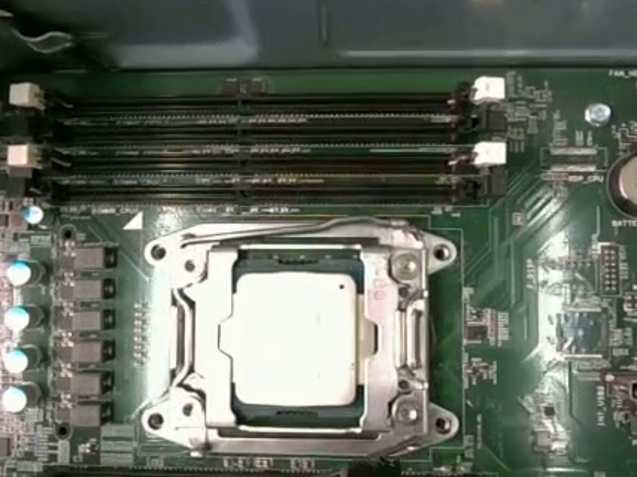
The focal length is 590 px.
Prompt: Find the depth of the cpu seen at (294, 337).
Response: I'd say 18.7 cm.

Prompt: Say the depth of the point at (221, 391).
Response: Close to 18.7 cm.

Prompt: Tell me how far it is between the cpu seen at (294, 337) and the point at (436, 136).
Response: Approximately 8.0 cm.

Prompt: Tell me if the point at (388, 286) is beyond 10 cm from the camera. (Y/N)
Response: Y

